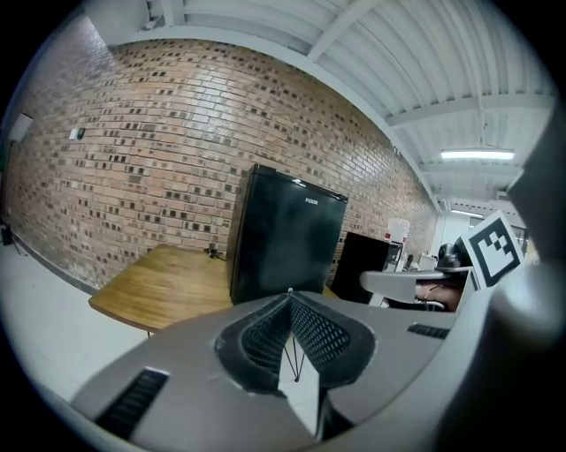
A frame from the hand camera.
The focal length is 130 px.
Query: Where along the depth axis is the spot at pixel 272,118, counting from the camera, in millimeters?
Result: Somewhere near 880 mm.
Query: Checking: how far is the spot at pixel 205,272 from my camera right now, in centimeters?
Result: 57.2 cm.
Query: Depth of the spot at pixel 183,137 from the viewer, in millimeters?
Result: Somewhere near 673 mm.
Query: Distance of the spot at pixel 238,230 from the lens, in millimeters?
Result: Its depth is about 406 mm.
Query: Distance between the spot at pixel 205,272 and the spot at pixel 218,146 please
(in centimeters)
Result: It comes to 78.8 cm.
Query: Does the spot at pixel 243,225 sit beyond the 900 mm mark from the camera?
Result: No
